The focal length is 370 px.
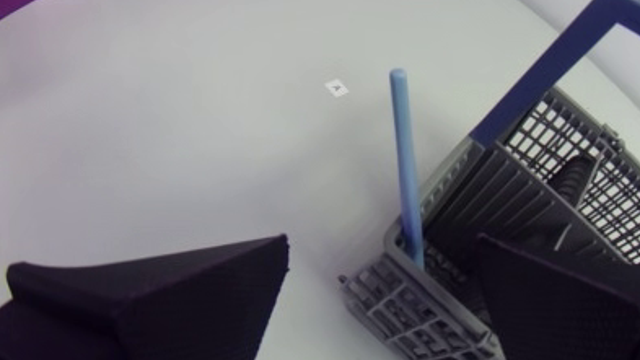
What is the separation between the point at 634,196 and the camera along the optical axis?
6.28 inches

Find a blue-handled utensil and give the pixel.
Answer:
(401, 168)

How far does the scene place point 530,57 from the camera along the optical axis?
38.3 centimetres

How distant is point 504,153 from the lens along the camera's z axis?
15.3 centimetres

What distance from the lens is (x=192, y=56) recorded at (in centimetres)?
32.2

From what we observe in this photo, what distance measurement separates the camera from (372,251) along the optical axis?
247 millimetres

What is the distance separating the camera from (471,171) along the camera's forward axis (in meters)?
0.170

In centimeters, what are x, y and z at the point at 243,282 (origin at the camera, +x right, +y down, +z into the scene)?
(-1.9, 2.4, 8.5)

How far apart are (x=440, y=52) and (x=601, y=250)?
0.284 metres

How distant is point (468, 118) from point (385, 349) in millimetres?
218

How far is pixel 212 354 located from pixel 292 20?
13.94 inches

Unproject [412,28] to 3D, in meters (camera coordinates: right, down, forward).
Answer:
(0.100, -0.169, 0.378)

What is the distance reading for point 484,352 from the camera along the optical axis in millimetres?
109

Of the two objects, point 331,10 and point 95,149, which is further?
point 331,10

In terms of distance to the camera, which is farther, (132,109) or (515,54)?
(515,54)

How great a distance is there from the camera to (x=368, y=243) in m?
0.250

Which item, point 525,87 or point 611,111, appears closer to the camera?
point 525,87

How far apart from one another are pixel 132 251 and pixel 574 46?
0.268 metres
